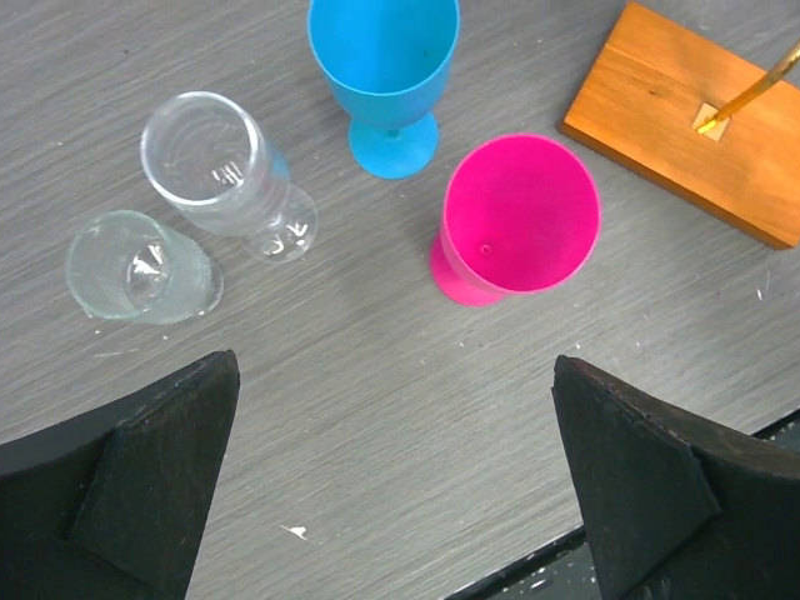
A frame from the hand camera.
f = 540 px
end effector tip to the blue goblet at <383, 63> distance ... 287 millimeters
forward TCP travel left to the pink goblet at <518, 219> ... 194 millimeters
the pink goblet at <518, 219> left or right of hand ... Right
